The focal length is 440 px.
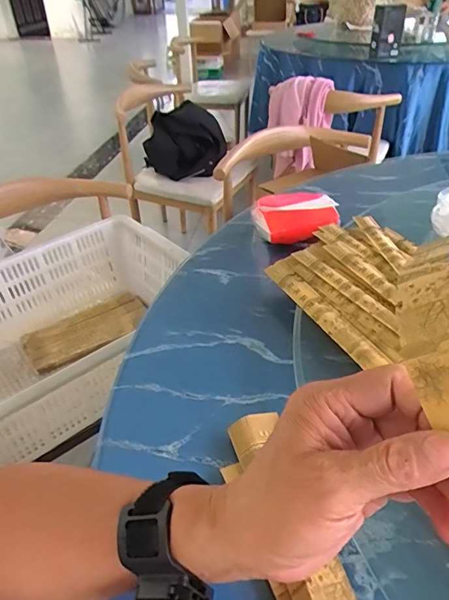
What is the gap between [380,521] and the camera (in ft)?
1.151

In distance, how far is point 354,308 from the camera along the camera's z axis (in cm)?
49.5

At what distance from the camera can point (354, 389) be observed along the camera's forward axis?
23.1cm

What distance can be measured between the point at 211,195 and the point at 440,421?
1.432 metres

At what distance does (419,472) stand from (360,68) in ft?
6.507

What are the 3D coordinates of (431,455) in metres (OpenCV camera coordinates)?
(0.094, 0.071, 0.200)

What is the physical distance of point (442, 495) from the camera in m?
0.228

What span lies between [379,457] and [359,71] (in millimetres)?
1969

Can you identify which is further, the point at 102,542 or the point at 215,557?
the point at 102,542

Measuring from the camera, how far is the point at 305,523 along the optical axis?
207 mm

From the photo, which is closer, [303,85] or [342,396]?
[342,396]

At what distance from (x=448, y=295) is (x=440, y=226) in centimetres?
42.8

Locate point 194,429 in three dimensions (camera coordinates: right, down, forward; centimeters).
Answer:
(-2.9, 12.5, 42.4)

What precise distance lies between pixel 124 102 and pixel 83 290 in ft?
2.673

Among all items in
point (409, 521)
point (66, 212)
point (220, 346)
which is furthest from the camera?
point (66, 212)

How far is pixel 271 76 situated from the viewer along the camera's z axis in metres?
2.202

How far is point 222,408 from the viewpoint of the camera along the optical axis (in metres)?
0.443

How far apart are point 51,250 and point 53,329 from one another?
178 millimetres

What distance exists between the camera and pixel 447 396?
0.203 m

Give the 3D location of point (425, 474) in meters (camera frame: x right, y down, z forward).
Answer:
(0.091, 0.079, 0.200)

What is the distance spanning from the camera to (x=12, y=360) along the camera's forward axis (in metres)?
0.955

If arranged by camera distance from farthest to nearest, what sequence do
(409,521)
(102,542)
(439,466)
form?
(409,521) > (102,542) > (439,466)

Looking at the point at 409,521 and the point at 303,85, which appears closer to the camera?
the point at 409,521
